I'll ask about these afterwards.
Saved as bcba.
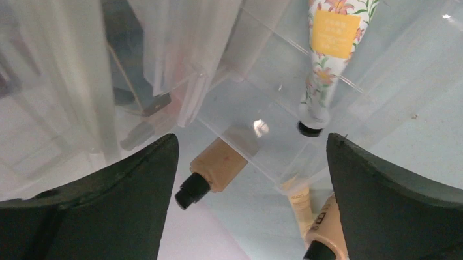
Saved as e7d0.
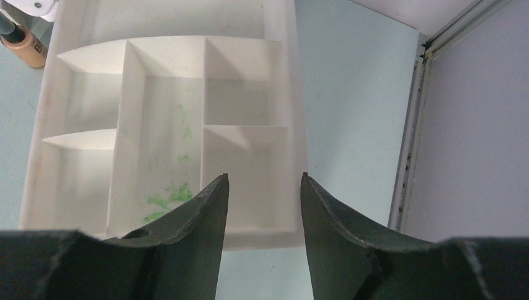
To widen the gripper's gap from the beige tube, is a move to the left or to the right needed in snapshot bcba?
left
